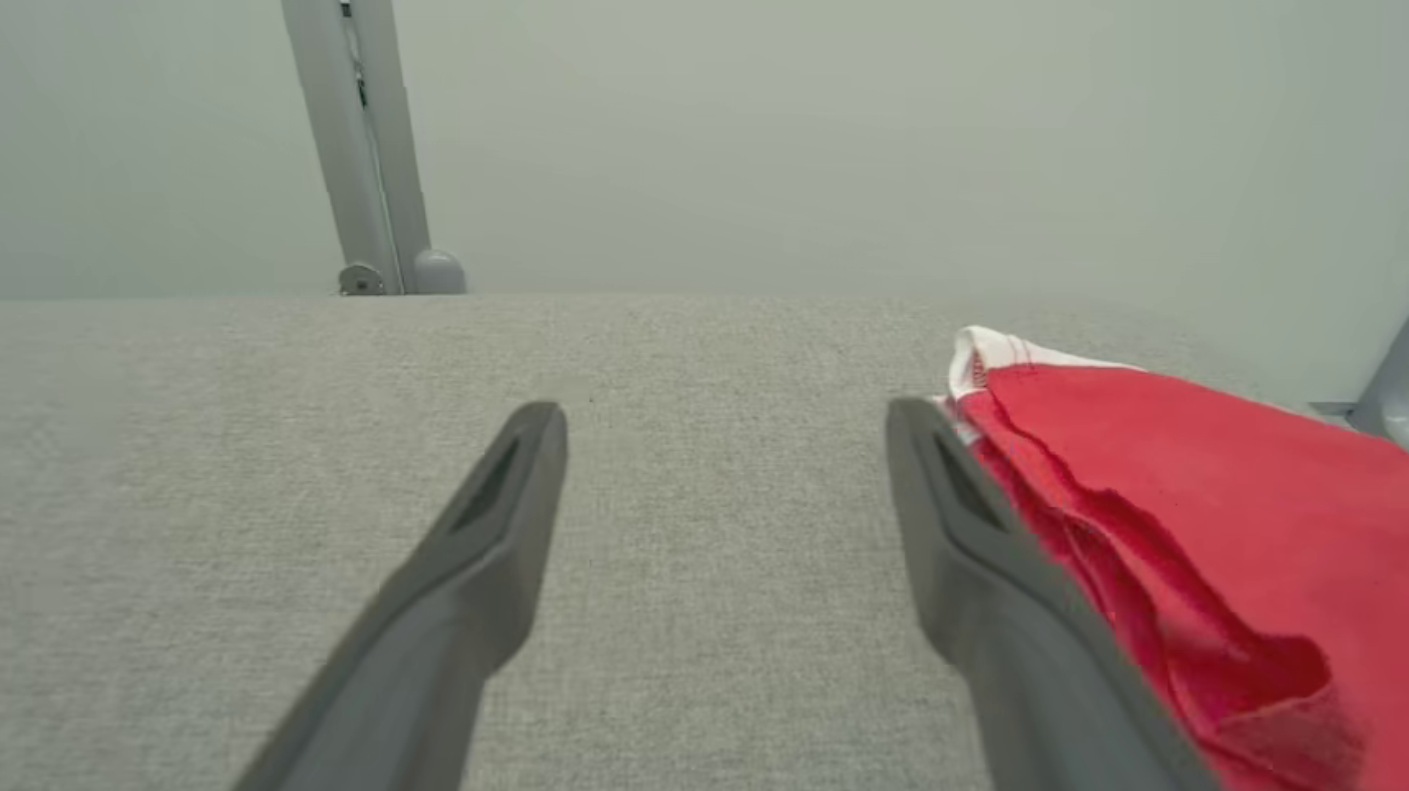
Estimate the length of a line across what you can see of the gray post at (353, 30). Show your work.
Physical size ≈ 7.6 cm
Opposite edges: (291, 44), (394, 22)
Apparent size = √((394 − 291)² + (44 − 22)²) = 105 px
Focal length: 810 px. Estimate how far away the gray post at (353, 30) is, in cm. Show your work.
Depth = focal length × physical size / apparent size = 810 × 7.6 / 105 = 58.6 cm
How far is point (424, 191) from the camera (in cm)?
66.3
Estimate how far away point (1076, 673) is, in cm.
6.9
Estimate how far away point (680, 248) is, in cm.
70.1
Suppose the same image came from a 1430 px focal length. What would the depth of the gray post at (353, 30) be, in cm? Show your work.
Depth = focal length × physical size / apparent size = 1430 × 7.6 / 105 = 103.5 cm
